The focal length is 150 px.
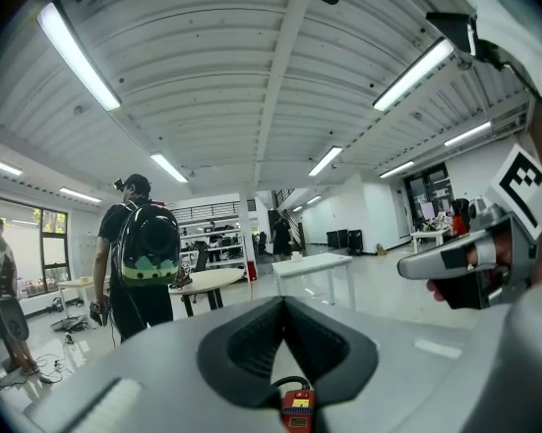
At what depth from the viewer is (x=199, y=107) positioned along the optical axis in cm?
162.0

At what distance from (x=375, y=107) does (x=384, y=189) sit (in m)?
3.950

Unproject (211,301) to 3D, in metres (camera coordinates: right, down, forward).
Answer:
(-0.605, 0.846, 1.311)

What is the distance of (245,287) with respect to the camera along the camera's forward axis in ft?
10.481

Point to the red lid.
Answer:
(296, 414)

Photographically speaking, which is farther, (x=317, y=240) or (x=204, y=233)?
(x=317, y=240)

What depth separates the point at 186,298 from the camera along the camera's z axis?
56.06 inches

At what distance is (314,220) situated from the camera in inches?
218.10

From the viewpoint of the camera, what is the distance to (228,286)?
3416 mm

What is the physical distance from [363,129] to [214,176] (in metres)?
3.509

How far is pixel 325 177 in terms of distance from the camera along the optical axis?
14.148 ft

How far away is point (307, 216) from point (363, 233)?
2196 millimetres

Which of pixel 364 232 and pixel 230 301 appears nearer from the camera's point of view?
pixel 230 301

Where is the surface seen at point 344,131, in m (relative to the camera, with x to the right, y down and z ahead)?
(1.350, -1.637, 2.406)

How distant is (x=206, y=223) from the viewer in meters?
3.957

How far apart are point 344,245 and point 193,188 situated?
5.325m

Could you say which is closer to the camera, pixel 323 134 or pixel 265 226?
pixel 323 134

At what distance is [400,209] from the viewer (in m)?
4.294
